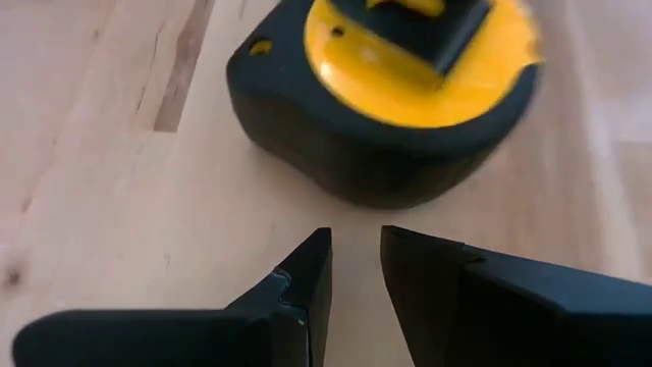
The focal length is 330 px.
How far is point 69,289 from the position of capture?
10.2 centimetres

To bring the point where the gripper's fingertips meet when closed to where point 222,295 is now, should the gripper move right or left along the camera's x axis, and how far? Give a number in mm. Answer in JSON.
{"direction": "left", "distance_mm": 44}

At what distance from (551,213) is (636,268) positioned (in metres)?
0.033

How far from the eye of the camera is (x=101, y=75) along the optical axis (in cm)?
13.4

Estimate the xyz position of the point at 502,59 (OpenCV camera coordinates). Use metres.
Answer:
(0.048, -0.035, 0.091)

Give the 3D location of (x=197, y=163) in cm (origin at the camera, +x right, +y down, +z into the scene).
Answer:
(-4.9, -0.9, 12.2)

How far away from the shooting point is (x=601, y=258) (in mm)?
117

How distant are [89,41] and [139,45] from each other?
2.1 centimetres

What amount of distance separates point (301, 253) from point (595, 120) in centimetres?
14.3

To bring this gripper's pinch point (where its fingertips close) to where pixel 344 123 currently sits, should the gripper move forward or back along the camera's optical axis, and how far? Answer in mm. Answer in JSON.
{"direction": "back", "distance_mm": 29}

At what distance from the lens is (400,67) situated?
3.21 inches

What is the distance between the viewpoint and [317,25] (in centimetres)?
8.8

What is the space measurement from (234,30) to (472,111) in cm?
11.5

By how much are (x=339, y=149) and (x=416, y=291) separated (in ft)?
0.128

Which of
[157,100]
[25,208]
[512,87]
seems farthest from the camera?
[157,100]

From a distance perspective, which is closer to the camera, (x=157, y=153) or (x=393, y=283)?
(x=393, y=283)

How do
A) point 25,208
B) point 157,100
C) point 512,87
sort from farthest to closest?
point 157,100 → point 25,208 → point 512,87

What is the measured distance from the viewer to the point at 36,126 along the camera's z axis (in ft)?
0.404

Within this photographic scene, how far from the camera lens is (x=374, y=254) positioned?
113mm

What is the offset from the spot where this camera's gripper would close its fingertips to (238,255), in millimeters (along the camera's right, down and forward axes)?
(-40, 4, 0)

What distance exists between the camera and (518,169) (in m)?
0.129

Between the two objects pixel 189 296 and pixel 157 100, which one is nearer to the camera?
pixel 189 296

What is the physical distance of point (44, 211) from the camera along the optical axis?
0.111 meters

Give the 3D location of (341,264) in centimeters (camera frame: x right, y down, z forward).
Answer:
(0.4, 2.6, 11.1)

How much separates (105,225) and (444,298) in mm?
109

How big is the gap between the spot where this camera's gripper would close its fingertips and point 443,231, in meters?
0.032

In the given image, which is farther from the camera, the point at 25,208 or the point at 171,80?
the point at 171,80
